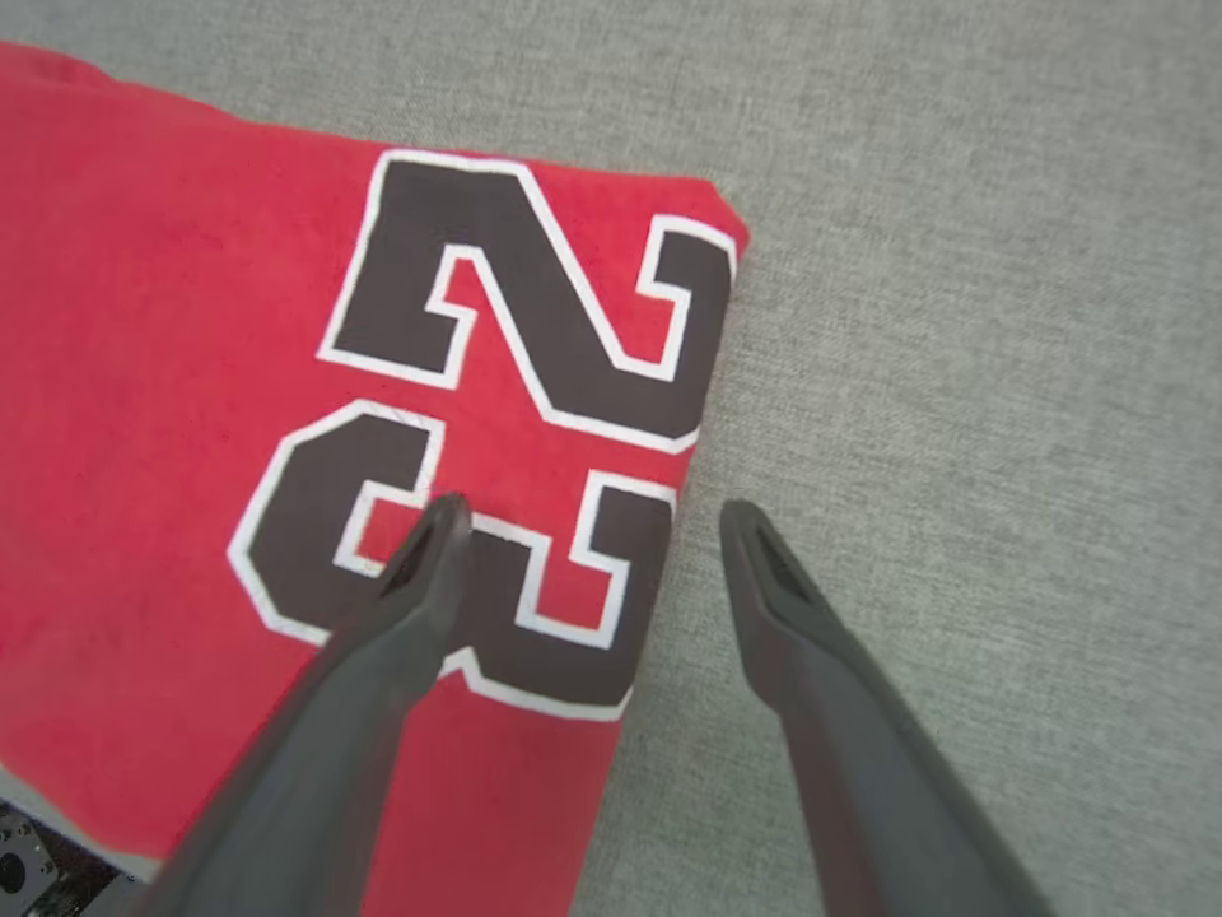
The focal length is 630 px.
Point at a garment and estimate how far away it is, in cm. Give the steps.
Location: (166, 329)
Opposite edges: (112, 844), (255, 124)
Apparent size = sqrt((255 - 112)^2 + (844 - 124)^2) = 734 px
Real size ≈ 15.1 cm
Distance from the camera = focal length * real size / apparent size = 630 * 15.1 / 734 = 13.0 cm
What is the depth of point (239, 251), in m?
0.126
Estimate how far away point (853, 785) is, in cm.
6.2
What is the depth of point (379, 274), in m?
0.118
